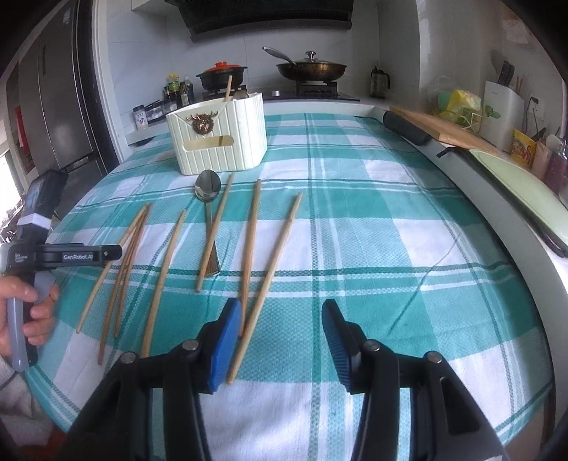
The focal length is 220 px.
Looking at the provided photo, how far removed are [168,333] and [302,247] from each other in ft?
0.494

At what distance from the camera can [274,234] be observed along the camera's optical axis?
236 millimetres

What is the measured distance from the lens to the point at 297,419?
0.346 feet

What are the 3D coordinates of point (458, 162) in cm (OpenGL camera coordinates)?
(30.1, 14.1, -25.7)

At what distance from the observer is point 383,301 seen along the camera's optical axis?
16.5cm

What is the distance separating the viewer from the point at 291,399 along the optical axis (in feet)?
0.383

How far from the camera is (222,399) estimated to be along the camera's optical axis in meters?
0.117

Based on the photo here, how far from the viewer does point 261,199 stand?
289 mm

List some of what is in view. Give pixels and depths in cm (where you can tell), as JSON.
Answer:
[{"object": "metal spoon", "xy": [208, 188], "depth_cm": 30.0}, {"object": "cutting board", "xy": [447, 131], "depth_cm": 31.9}, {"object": "red-lidded pot", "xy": [222, 73], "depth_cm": 73.3}, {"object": "pan", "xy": [312, 69], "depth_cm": 67.7}, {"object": "fridge", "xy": [53, 106]}, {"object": "cream utensil holder", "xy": [220, 140], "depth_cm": 32.5}]

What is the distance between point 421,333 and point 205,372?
0.522 feet

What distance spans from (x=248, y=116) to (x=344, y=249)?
256 millimetres

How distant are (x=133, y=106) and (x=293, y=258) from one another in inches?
43.18

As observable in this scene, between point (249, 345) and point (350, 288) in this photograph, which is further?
point (350, 288)

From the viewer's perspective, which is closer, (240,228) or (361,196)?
(240,228)

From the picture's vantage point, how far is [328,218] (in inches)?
9.79

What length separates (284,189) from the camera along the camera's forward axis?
30.3 cm

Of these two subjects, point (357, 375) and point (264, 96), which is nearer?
point (357, 375)

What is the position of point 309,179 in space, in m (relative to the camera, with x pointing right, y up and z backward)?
(0.045, 0.100, -0.320)
